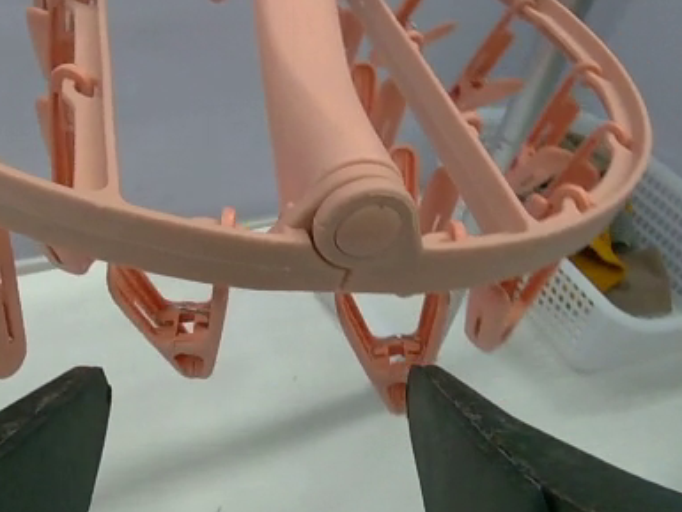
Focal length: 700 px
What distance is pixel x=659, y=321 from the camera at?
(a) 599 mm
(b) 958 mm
a
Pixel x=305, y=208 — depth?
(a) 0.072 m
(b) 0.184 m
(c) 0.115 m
c
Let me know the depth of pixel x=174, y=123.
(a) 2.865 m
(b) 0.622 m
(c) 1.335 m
b
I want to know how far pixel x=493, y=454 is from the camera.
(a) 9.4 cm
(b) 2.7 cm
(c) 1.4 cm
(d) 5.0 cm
a
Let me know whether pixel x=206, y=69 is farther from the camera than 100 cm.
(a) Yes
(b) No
b
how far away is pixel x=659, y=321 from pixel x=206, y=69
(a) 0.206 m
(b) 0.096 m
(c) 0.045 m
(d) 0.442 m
d
